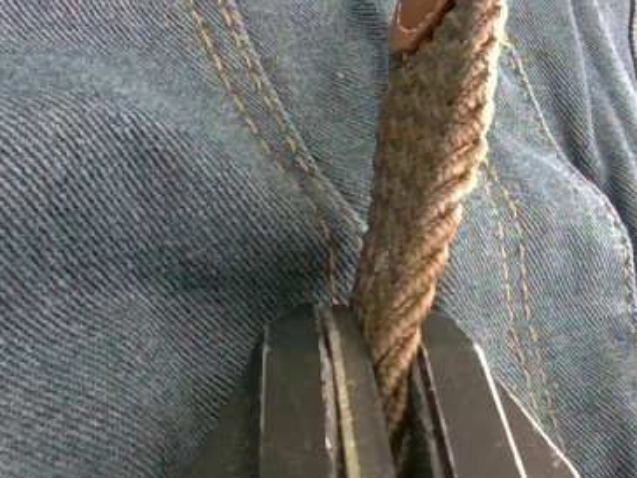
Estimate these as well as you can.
the spot at (160,382) distance from viewpoint - 9.0 centimeters
closest to lens, the spot at (308,84) or the spot at (18,466) - the spot at (18,466)
measured depth of the spot at (193,167) - 10.4 centimeters
